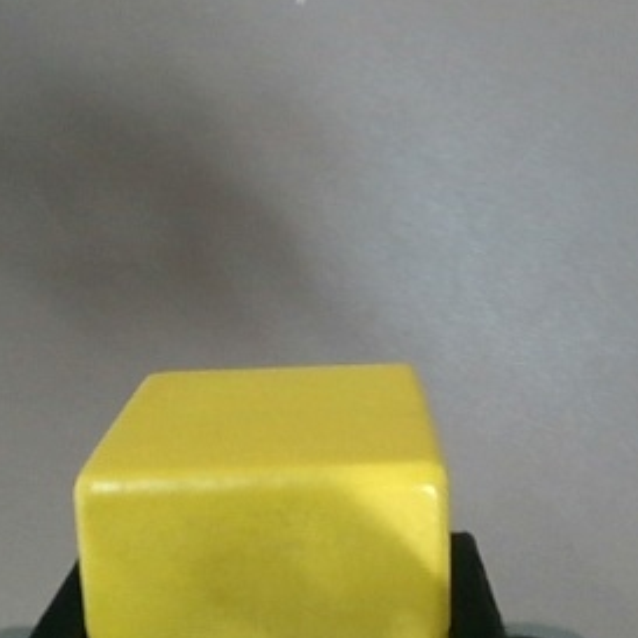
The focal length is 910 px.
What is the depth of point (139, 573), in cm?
11.8
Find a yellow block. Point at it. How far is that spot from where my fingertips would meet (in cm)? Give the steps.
Where the fingertips would meet: at (282, 576), depth ≈ 16.4 cm
Yellow block: at (267, 529), depth ≈ 11.8 cm
Ahead = object depth − fingertip depth = 11.8 − 16.4 = -4.6 cm
Right of the fingertips ≈ 0.1 cm
Down from the fingertips ≈ -2.3 cm
Straight-line distance = √(ahead² + right² + down²) = √((-4.6)² + 0.1² + (-2.3)²) = 5.1 cm
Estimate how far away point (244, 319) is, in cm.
29.0
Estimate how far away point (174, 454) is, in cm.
12.4
